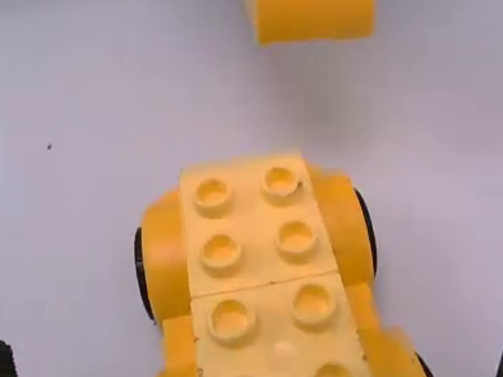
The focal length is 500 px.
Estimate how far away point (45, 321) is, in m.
0.145
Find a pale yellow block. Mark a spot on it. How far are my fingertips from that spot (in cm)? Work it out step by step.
Where the fingertips would meet: pixel (255, 366), depth ≈ 9.5 cm
Pale yellow block: pixel (252, 215), depth ≈ 11.5 cm
Ahead = object depth - fingertip depth = 11.5 - 9.5 = 2.0 cm
Right of the fingertips ≈ -0.1 cm
Down from the fingertips ≈ -2.7 cm
Straight-line distance = √(ahead² + right² + down²) = √(2.0² + (-0.1)² + (-2.7)²) = 3.4 cm
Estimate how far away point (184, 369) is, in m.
0.105
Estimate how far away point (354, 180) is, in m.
0.170
